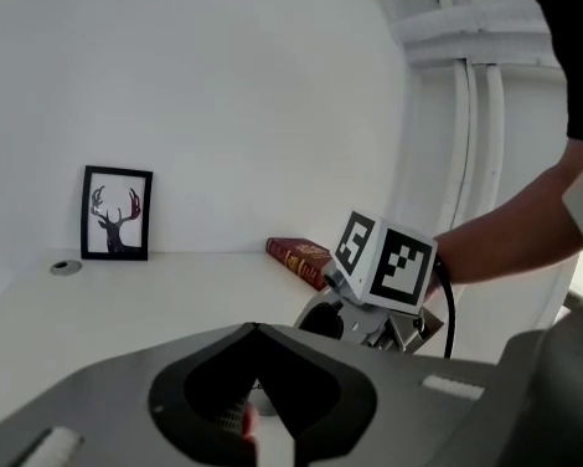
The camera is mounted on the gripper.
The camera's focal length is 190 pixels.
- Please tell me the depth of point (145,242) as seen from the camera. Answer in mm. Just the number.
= 356
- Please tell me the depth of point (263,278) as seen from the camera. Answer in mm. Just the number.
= 455
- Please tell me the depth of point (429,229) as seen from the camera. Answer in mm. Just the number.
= 1213
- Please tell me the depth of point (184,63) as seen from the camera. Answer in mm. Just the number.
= 316
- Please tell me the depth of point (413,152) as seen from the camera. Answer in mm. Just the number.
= 1195
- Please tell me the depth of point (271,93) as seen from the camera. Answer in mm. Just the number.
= 479
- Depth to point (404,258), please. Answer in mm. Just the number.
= 134
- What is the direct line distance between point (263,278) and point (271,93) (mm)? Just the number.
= 526
